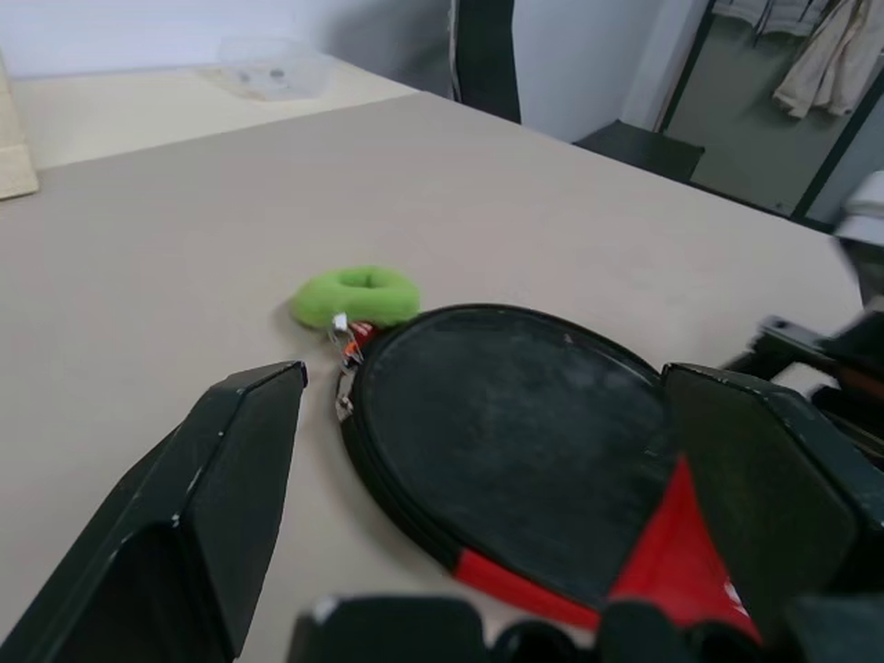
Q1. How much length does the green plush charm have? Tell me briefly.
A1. About 2.8in.

